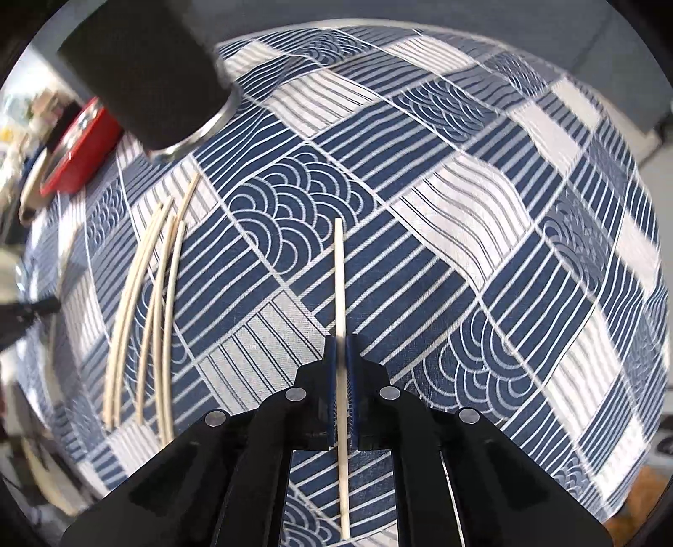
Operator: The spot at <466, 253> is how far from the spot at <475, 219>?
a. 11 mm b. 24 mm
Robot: b.
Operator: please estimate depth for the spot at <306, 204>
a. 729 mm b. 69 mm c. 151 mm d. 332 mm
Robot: c.
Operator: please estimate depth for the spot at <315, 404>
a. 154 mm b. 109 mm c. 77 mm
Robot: c.
